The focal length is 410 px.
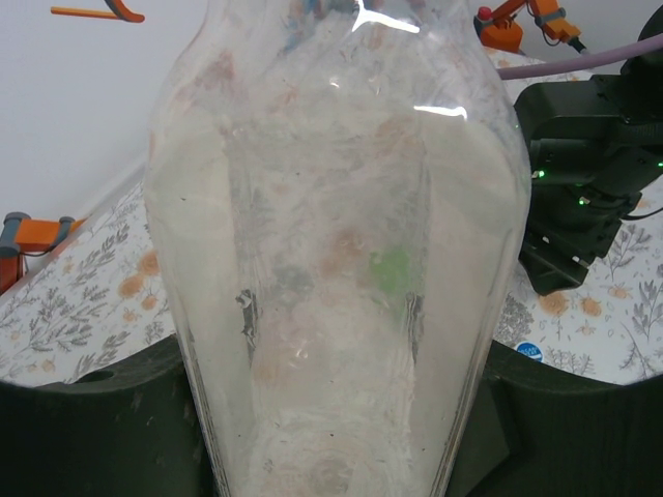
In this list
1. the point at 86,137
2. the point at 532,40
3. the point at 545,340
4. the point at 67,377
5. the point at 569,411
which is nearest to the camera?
the point at 569,411

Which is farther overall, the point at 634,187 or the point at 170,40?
the point at 170,40

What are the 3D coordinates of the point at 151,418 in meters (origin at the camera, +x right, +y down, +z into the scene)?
(-0.029, 0.028, 0.067)

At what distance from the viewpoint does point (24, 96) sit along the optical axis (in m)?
0.47

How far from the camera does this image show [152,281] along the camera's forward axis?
50.6 cm

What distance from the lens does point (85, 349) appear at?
0.47 m

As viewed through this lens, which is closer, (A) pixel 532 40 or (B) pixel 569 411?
(B) pixel 569 411

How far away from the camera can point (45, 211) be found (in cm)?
55.1

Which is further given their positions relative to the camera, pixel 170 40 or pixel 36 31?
pixel 170 40

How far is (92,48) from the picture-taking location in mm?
514

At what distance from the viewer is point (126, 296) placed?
0.50 meters

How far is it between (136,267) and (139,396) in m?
0.50

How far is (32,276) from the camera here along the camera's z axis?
0.55m

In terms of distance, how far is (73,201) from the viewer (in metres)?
0.58

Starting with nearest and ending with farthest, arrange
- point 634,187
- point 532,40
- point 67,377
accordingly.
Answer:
1. point 634,187
2. point 67,377
3. point 532,40

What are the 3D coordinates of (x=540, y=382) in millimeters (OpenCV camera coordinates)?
(37, 23, 70)

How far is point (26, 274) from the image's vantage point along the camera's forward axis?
0.55 meters

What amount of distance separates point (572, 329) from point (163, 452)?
1.493 ft

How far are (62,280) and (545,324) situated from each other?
1.914ft

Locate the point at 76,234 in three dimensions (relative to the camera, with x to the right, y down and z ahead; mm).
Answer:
(-357, -21, 571)

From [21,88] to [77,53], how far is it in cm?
8.0

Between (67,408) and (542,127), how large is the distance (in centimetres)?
28.5

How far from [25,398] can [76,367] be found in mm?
495
